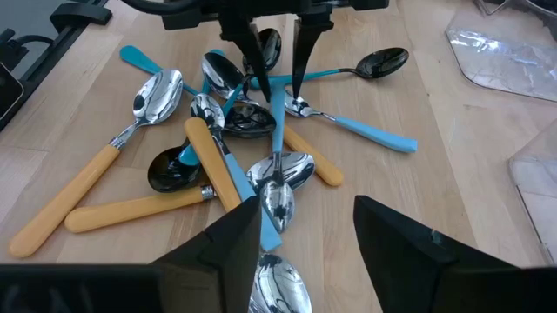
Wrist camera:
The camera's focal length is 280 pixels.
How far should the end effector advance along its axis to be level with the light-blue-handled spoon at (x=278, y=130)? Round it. 16 centimeters.
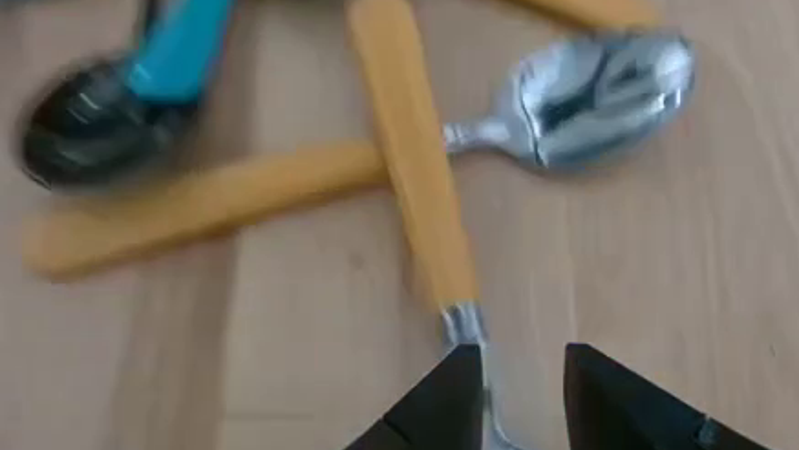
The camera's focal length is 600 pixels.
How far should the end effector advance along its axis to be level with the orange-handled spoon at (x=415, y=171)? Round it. 6 centimeters.
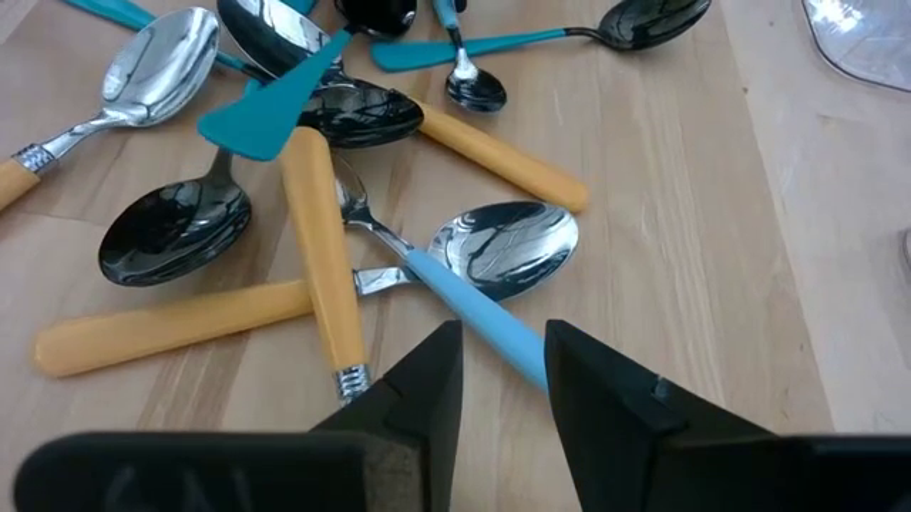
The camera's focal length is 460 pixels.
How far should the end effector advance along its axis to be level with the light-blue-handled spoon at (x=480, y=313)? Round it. 5 centimeters.
